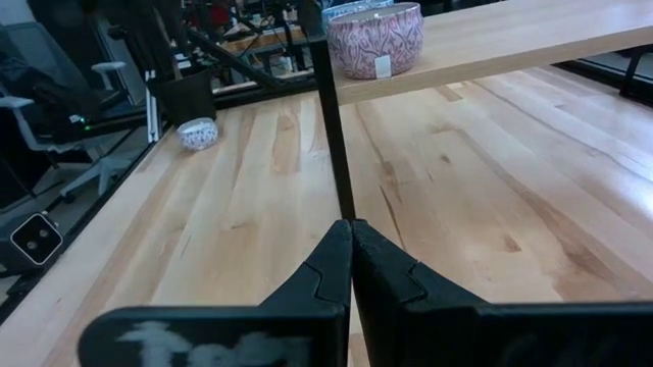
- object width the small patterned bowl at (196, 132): 2.4 inches.
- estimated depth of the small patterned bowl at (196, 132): 21.2 inches.
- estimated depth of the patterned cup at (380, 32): 7.5 inches.
